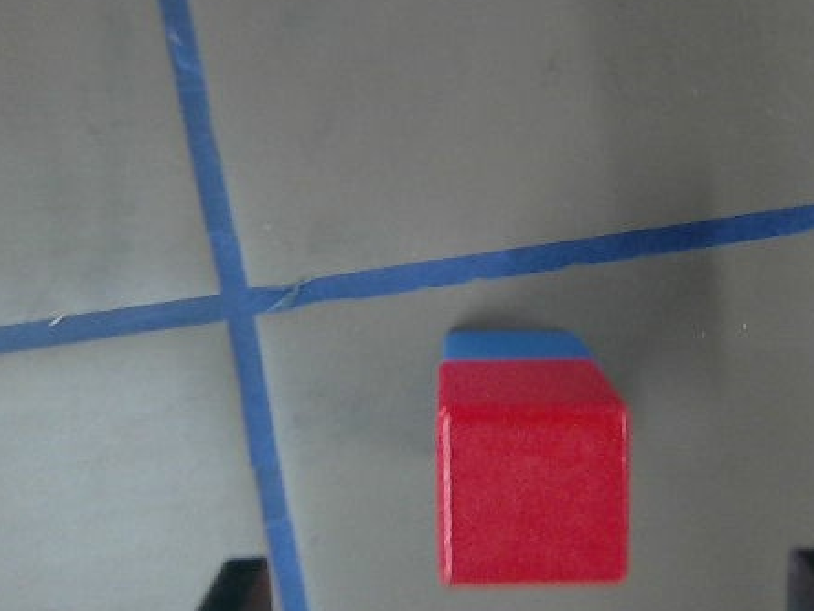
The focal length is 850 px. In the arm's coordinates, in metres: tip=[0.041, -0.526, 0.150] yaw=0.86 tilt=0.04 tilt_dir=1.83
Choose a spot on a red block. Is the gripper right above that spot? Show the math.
Red block: pixel (533, 430)
Spot straight below the gripper: (504, 479)
Offset right in the image ≈ 0.008 m
Offset up in the image ≈ 0.012 m
Image right, in the arm's axes = (cos(yaw), sin(yaw)) = (cos(0.86), sin(0.86)) = (0.652, 0.758)
Image up, in the arm's axes = (-sin(yaw), cos(yaw)) = (-0.758, 0.652)
Move = offset right × image right + offset up × image up = 0.008 × (0.652, 0.758) + 0.012 × (-0.758, 0.652) = (-0.004, 0.014) m
New position = tip + move = (0.041, -0.526) + (-0.004, 0.014) = (0.037, -0.512) m
Length of the move = √((-0.004)² + 0.014²) = 0.015 m
Lined up (within 0.02 m)? 0.015 < 0.02, so yes
